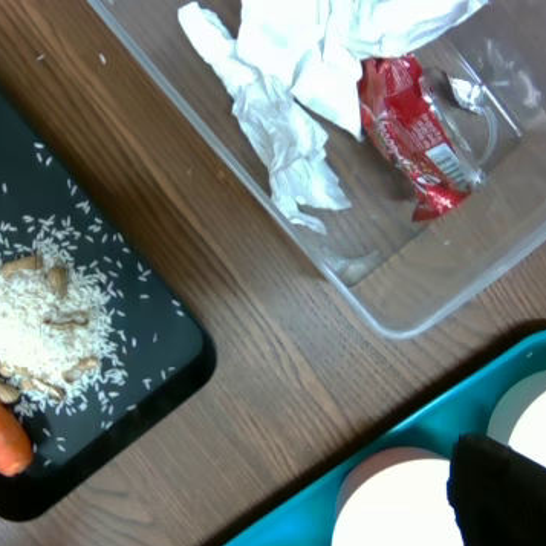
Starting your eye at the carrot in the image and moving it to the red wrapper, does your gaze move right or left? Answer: Right
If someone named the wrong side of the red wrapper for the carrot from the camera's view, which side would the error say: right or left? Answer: Right
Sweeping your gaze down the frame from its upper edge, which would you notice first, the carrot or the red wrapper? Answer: The red wrapper
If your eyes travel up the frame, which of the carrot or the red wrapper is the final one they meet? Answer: The red wrapper
